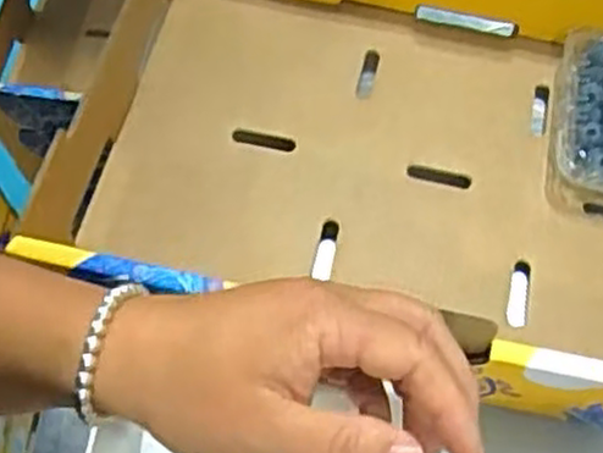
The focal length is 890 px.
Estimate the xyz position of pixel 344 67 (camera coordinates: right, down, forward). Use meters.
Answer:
(0.028, -0.103, 0.568)

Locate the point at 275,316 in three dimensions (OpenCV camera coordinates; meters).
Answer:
(-0.008, 0.030, 0.297)

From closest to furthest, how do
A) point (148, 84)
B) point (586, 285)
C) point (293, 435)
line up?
point (293, 435), point (586, 285), point (148, 84)

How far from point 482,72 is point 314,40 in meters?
0.112

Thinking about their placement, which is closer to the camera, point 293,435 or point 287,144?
point 293,435

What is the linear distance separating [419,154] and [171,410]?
28.6cm

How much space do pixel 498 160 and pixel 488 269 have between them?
0.238 ft

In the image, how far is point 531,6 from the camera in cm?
54.8

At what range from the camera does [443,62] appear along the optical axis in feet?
1.877

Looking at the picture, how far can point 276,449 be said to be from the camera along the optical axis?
0.292 meters

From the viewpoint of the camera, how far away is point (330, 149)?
1.770 ft

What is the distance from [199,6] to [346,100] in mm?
121

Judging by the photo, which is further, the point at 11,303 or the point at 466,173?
the point at 466,173

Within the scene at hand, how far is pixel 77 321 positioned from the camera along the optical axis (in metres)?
0.314

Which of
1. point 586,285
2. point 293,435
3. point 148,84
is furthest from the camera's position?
point 148,84

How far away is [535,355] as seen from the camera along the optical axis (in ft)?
1.307

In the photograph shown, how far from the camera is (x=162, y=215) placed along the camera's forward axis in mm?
530

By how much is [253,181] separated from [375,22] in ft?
0.465

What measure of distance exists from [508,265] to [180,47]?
0.251 m

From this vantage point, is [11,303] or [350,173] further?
[350,173]

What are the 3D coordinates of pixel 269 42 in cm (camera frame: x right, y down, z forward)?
(-2.1, -12.0, 57.2)

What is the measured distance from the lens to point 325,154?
21.17 inches

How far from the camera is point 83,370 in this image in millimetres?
307
